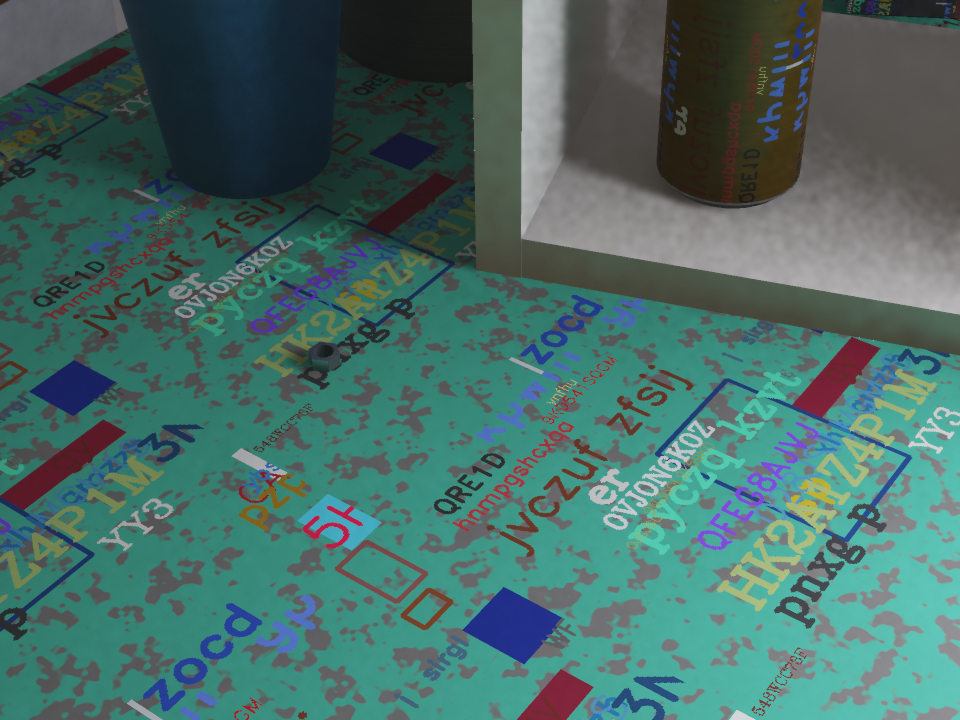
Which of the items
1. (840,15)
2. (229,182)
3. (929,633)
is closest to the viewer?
(929,633)

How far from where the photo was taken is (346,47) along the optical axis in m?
0.716

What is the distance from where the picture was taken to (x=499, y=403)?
53.7 centimetres

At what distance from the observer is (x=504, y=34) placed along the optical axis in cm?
53.0

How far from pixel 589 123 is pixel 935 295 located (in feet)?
0.519

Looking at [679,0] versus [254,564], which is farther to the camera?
[679,0]

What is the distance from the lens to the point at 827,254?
57.0 cm

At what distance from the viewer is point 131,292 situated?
23.07 inches

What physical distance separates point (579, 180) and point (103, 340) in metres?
0.183

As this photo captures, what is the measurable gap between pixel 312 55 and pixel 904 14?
0.292 m

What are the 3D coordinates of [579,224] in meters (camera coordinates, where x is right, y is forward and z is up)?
(0.036, 0.586, 0.049)

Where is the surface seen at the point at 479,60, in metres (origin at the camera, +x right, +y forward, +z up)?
(0.000, 0.539, 0.099)

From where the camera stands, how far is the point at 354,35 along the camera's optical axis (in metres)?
0.705

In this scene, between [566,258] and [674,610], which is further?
[566,258]

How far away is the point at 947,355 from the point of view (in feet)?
1.816

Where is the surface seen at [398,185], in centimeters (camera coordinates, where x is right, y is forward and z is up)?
(-3.2, 63.8, 6.8)

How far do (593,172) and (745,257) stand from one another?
0.074m

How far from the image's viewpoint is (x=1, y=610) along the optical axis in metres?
0.469

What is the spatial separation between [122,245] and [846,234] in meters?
0.265

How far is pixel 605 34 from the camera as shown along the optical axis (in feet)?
2.146

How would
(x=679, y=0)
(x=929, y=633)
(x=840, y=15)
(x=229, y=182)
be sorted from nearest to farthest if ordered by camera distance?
(x=929, y=633)
(x=679, y=0)
(x=229, y=182)
(x=840, y=15)

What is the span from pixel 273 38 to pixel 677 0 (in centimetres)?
14.4
